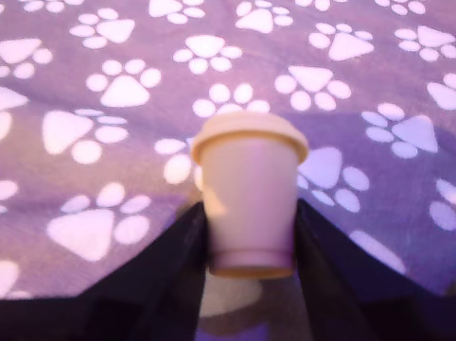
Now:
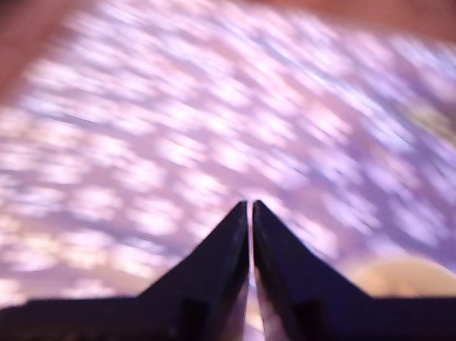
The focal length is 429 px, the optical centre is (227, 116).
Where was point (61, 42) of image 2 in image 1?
out of view
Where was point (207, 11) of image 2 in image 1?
out of view
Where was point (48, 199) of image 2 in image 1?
out of view
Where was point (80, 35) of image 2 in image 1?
out of view
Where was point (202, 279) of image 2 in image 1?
on the gripper
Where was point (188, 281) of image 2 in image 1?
on the gripper
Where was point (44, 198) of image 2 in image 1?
out of view
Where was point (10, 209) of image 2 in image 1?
out of view
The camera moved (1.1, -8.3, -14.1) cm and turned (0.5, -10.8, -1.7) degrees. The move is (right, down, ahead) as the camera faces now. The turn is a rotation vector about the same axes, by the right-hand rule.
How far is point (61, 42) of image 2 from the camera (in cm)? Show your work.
Same point in image 1: out of view, so can't triangulate
Estimated depth ≈ 49.0 cm
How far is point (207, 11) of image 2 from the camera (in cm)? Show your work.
Same point in image 1: out of view, so can't triangulate
Estimated depth ≈ 51.2 cm
